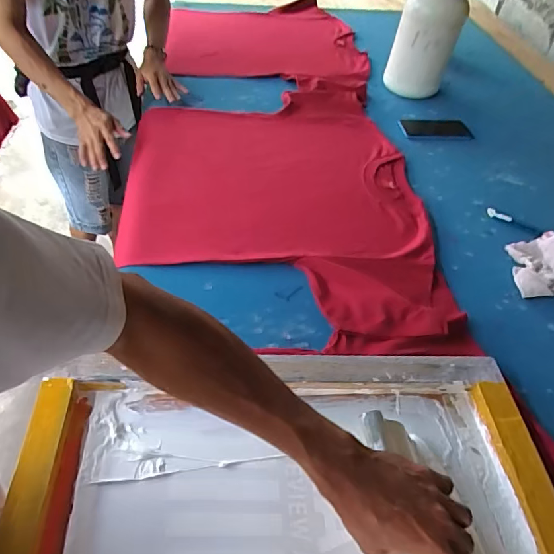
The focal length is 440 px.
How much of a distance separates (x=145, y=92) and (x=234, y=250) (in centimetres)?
58.5

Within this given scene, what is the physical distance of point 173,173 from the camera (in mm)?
913

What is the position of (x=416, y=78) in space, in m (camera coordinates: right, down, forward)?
(0.362, -0.521, 1.186)

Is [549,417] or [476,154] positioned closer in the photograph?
[549,417]

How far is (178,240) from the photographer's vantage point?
2.562 ft

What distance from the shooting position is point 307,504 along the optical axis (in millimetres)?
510

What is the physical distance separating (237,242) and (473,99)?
2.691 ft

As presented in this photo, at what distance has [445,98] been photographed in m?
1.197

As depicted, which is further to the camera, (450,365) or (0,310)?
(450,365)

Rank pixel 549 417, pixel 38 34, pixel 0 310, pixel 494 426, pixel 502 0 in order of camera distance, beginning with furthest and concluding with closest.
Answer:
1. pixel 502 0
2. pixel 38 34
3. pixel 549 417
4. pixel 494 426
5. pixel 0 310

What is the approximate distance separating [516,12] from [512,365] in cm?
179.3

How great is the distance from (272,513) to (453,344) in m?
0.361

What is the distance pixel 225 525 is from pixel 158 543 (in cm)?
7.4

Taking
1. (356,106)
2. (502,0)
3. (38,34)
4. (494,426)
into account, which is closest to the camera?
(494,426)

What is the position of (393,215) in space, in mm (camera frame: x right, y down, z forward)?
(226, -121, 887)

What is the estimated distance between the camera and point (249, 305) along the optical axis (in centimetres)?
69.1

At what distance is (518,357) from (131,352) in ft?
1.930

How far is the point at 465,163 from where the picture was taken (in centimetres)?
104.2

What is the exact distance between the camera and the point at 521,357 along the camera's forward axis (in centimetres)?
69.5

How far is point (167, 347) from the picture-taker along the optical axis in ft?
1.229

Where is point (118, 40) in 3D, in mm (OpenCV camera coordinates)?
(-405, -602, 1089)

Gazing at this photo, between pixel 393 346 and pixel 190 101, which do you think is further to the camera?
pixel 190 101

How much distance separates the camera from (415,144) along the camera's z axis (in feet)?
3.520
